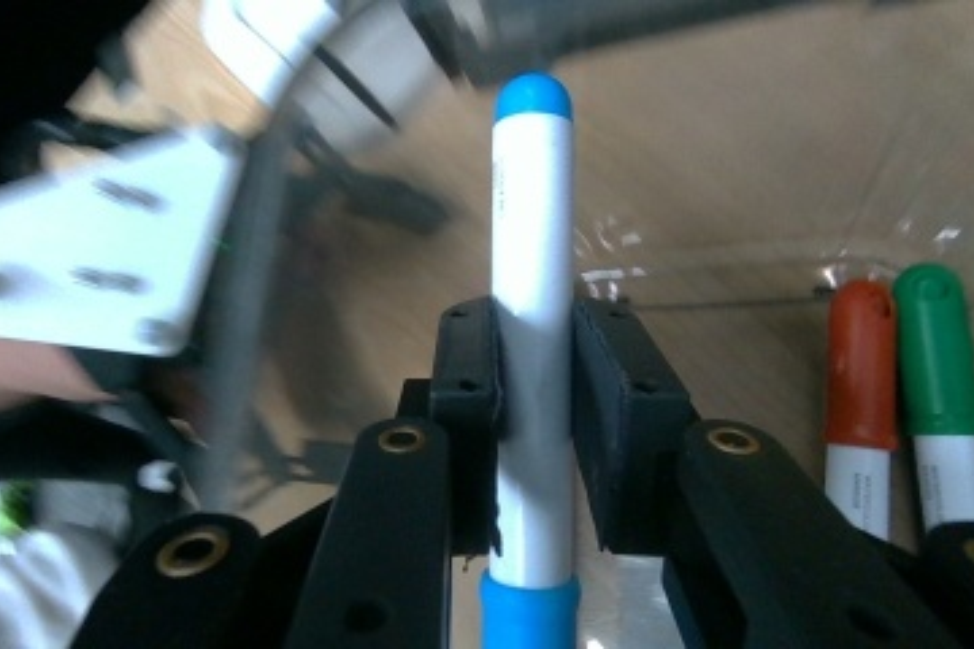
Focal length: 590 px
The blue-capped marker near [528, 588] or the orange-red cap near [861, 352], which one's closer? Answer: blue-capped marker
length the orange-red cap near [861, 352] please
[cm] Number only. Answer: 4.5
Report the point-to-point distance between the blue-capped marker near [528, 588] and the orange-red cap near [861, 352]. [cm] Number only. Answer: 12.2
